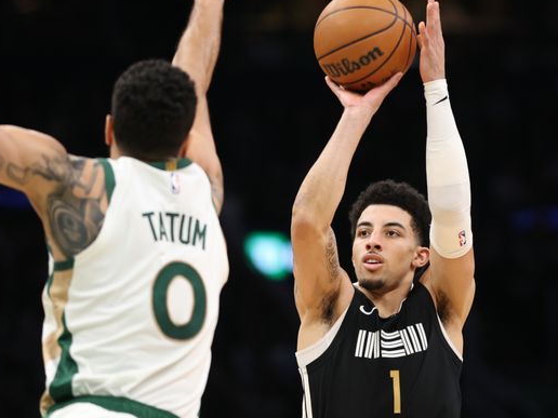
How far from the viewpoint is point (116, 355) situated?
7125 mm

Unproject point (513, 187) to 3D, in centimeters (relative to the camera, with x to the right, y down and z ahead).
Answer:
(335, -31, 3400)

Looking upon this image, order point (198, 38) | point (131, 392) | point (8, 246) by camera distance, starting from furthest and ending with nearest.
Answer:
1. point (8, 246)
2. point (198, 38)
3. point (131, 392)

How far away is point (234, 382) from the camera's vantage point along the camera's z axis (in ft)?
94.3

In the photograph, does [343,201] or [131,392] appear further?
[343,201]

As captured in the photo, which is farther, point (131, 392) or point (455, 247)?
point (455, 247)

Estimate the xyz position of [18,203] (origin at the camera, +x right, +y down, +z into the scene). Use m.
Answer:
(-3.56, -0.07, 32.50)

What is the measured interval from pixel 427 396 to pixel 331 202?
0.93m

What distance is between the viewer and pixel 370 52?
10.5m

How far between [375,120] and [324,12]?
23546mm

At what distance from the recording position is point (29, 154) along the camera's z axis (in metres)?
7.10

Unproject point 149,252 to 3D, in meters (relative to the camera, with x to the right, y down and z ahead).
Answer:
(-0.40, 0.13, 7.31)

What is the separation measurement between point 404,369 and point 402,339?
22 cm

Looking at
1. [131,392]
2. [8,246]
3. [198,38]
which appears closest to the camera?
[131,392]

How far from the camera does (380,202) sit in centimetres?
1116

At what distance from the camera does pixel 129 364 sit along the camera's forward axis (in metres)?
7.13

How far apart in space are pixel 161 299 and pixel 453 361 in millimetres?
3479

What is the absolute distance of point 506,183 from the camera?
34.1 metres

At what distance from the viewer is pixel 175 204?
7.52 m

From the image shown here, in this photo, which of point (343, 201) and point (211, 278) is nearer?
point (211, 278)

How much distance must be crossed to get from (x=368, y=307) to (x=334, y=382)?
1.74 feet

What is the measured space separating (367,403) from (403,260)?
943mm

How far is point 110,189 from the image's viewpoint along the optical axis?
288 inches
